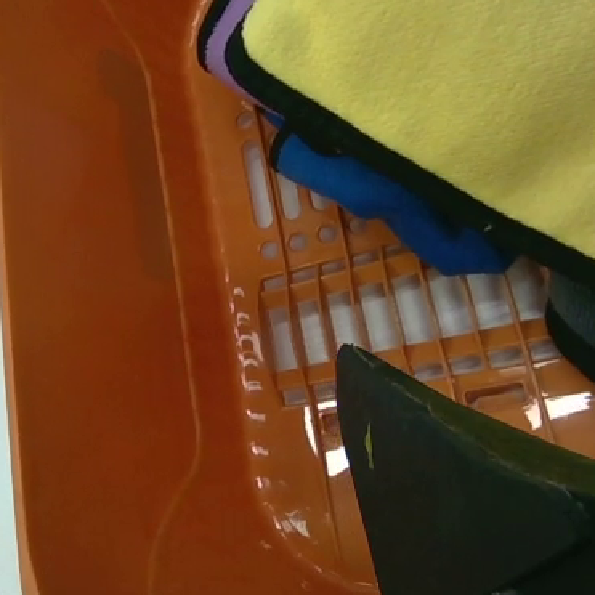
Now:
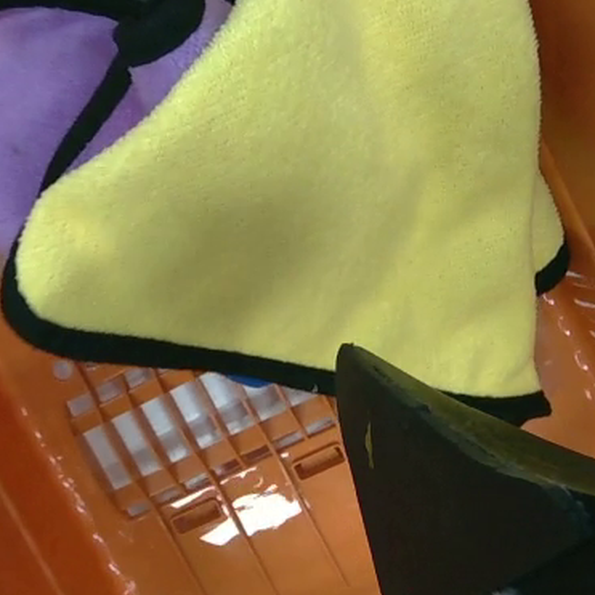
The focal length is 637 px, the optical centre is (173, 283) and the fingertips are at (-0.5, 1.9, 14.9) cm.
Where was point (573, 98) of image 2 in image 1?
out of view
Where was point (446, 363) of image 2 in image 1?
out of view
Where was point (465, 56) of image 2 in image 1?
out of view
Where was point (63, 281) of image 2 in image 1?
[275, 30]
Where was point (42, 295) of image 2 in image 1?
[256, 39]
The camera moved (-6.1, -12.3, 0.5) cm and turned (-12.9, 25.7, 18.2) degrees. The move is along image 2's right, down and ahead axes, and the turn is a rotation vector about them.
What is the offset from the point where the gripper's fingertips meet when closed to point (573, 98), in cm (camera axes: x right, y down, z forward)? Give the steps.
Match in image 1: out of view, so can't triangulate
Estimated depth ≈ 19.9 cm
Right of the camera ≈ 12.7 cm
Down from the camera ≈ -5.9 cm
Offset = (right, down, depth) − fingertips = (12.7, -5.9, 19.9) − (-0.5, 1.9, 14.9) = (13.2, -7.8, 5.0) cm
Would the fingertips close on that exact spot? no
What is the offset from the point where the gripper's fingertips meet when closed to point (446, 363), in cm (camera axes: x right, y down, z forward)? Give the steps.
Match in image 1: out of view, so can't triangulate
Estimated depth ≈ 23.5 cm
Right of the camera = (x − centre x) × depth / focal length = (446 − 173) × 23.5 / 637 = 10.1 cm
Down from the camera = (y − centre y) × depth / focal length = (363 − 283) × 23.5 / 637 = 3.0 cm
Offset = (right, down, depth) − fingertips = (10.1, 3.0, 23.5) − (-0.5, 1.9, 14.9) = (10.6, 1.1, 8.6) cm
Would the fingertips close on that exact spot? no
